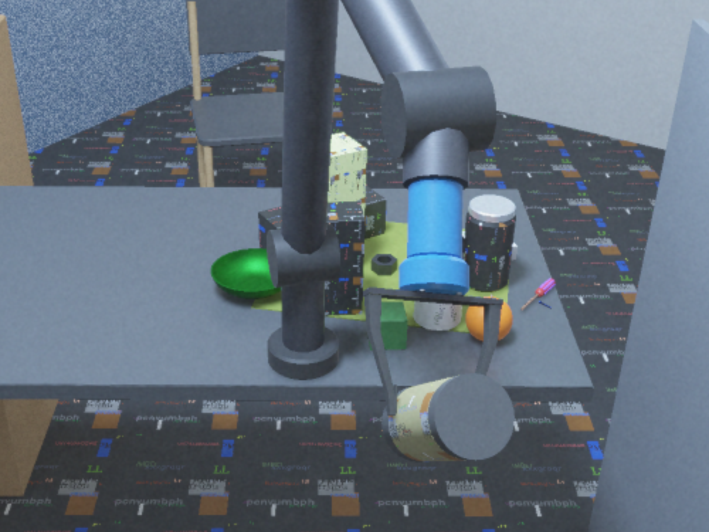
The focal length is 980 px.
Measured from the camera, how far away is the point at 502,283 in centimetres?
159.8

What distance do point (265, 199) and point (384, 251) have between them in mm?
299

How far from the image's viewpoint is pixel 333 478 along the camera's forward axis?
8.454 feet

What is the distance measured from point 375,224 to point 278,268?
1.555 feet

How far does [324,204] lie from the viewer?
127.2 centimetres

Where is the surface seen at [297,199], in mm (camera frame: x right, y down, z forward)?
(-73, -85, 1252)

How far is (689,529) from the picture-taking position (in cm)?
177.3

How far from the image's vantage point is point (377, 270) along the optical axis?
163.7cm

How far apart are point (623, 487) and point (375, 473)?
694 millimetres

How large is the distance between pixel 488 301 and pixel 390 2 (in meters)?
0.299

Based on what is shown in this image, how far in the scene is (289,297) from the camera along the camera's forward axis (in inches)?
53.06

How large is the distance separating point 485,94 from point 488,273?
0.709 m

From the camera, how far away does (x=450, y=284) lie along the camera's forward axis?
33.86 inches

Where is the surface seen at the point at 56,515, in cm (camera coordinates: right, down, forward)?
(-74.8, 62.5, 243.3)

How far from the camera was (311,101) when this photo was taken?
116.4 centimetres

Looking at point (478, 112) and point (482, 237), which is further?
point (482, 237)

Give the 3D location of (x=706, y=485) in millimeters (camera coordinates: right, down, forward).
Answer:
(605, 378, 1699)

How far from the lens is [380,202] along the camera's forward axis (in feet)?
5.676

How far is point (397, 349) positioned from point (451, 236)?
23.76 inches
